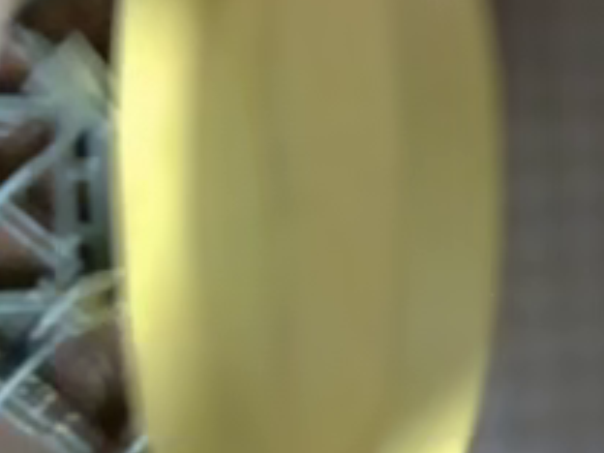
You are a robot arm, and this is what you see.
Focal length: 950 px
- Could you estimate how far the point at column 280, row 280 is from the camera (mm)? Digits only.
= 217
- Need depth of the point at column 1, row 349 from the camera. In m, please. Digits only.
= 0.283
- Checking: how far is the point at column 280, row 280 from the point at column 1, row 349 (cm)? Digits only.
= 10.6
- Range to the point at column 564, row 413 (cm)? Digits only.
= 31.0
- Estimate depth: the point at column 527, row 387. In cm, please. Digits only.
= 30.9
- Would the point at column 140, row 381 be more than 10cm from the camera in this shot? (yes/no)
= Yes.
